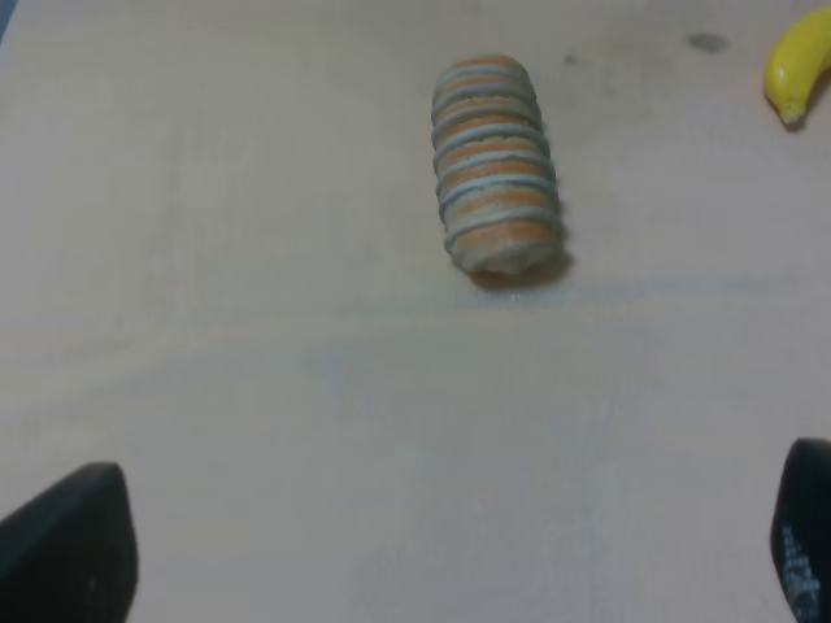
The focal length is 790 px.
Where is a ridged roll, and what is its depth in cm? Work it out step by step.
Location: (491, 162)
Edge pixels: (477, 57), (508, 273)
Size in the image = sqrt((508 - 477)**2 + (273 - 57)**2) = 218 px
Physical size ~ 11.6 cm
Depth = focal length * physical size / size in the image = 790 * 11.6 / 218 = 42.0 cm
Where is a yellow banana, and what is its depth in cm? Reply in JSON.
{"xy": [800, 57], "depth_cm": 45.6}
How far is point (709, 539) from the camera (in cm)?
34.4
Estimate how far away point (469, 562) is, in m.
0.338
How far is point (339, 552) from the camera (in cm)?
33.9
